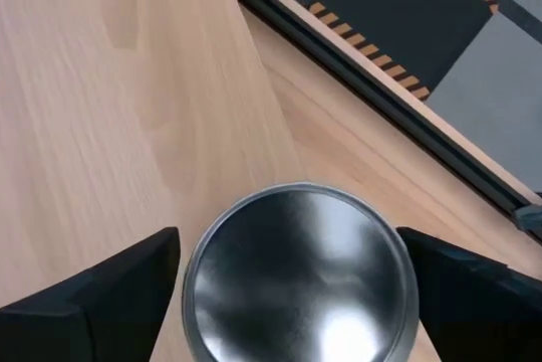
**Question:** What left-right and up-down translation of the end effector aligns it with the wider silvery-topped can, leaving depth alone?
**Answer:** right by 0.001 m, down by 0.007 m

